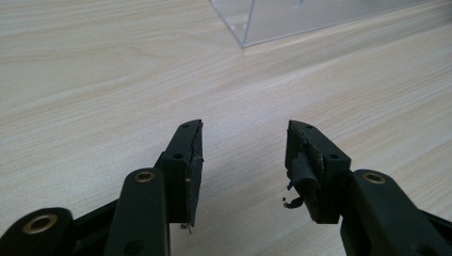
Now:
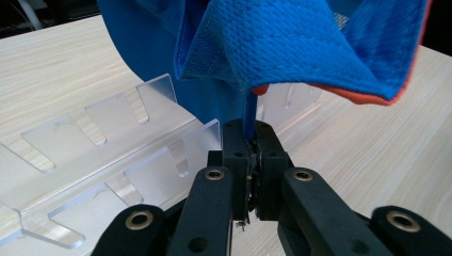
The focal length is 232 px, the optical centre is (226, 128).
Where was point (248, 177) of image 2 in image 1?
on the gripper
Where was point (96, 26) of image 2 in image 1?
out of view
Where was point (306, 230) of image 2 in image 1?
on the gripper
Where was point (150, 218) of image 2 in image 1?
on the gripper
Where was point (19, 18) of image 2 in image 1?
out of view
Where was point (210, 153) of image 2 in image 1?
on the gripper
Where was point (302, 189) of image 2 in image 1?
on the gripper
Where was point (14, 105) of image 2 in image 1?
out of view
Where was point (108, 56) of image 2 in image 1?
out of view
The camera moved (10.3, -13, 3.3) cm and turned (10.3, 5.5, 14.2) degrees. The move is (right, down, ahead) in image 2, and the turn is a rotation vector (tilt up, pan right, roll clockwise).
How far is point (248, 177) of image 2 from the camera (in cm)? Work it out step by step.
Same point in image 1: it moves with the camera, so can't triangulate
Estimated depth ≈ 8.4 cm
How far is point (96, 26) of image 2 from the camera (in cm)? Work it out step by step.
Same point in image 1: out of view, so can't triangulate
Estimated depth ≈ 38.1 cm
